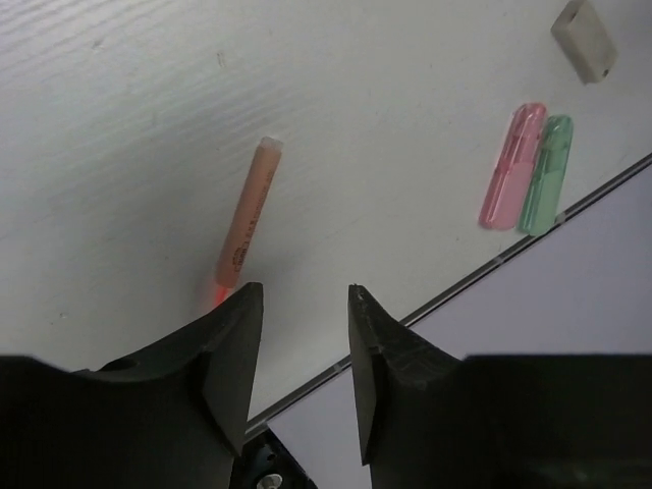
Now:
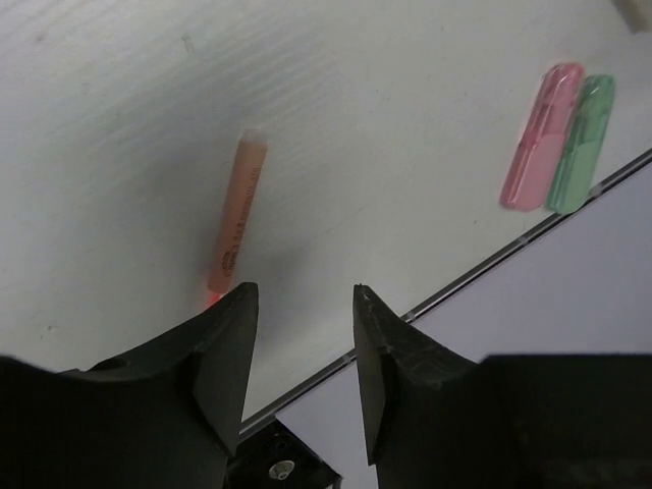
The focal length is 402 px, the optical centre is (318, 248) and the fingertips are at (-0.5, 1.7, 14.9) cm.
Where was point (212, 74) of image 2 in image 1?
[238, 87]
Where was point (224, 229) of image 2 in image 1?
[236, 227]
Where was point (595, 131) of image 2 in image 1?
[558, 163]
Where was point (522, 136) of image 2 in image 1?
[497, 163]
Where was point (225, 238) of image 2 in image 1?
[237, 235]
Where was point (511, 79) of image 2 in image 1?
[488, 113]
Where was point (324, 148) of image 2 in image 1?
[328, 160]
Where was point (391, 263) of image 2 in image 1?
[382, 273]
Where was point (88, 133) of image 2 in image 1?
[125, 129]
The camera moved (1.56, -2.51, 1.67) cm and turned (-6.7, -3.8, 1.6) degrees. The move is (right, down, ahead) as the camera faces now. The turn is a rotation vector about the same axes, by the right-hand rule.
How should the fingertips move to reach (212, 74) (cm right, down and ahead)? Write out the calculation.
In image 1: (238, 87)
Lens distortion: small
Without the rotation = (238, 87) rotated by (6.7, 3.8, -1.6) degrees = (256, 34)
Shift in x = 256 - 212 = 44 px
Pixels from centre = 256 - 318 = -62 px
Depth = (focal length × move right - pixels from centre × move ahead) / shift = (402 × 1.56 - (-62) × 1.67) / 44 = (627.12 - (-103.54)) / 44 = 730.66 / 44 = 16.6 cm
Right of the camera = (x - centre x) × depth / focal length = (212 - 318) × 16.6 / 402 = -4.4 cm
Down from the camera = (y - centre y) × depth / focal length = (74 - 248) × 16.6 / 402 = -7.2 cm
Offset = (right, down, depth) - fingertips = (-4.4, -7.2, 16.6) - (-0.5, 1.7, 14.9) = (-3.9, -8.9, 1.7) cm
If I closed now, would that point be between the fingertips? no
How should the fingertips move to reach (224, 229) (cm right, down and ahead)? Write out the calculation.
In image 1: (236, 227)
Lens distortion: small
Without the rotation = (236, 227) rotated by (6.7, 3.8, -1.6) degrees = (261, 182)
Shift in y = 182 - 229 = -47 px
Pixels from centre = 182 - 248 = -66 px
Depth = (focal length × move down - pixels from centre × move ahead) / shift = (402 × (-2.51) - (-66) × 1.67) / (-47) = (-1009.02 - (-110.22)) / (-47) = -898.8 / (-47) = 19.1 cm
Right of the camera = (x - centre x) × depth / focal length = (224 - 318) × 19.1 / 402 = -4.5 cm
Down from the camera = (y - centre y) × depth / focal length = (229 - 248) × 19.1 / 402 = -0.9 cm
Offset = (right, down, depth) - fingertips = (-4.5, -0.9, 19.1) - (-0.5, 1.7, 14.9) = (-4.0, -2.6, 4.2) cm
If I closed now, would that point be between the fingertips? no
